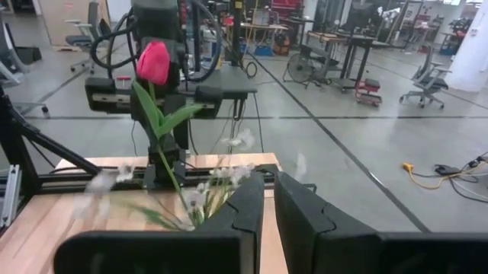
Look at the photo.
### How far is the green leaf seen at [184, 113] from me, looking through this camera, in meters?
0.341 m.

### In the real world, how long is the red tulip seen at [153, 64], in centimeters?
4.9 cm.

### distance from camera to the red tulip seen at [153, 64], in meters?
0.287 m.

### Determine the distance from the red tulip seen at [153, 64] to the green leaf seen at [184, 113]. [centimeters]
7.9 cm.

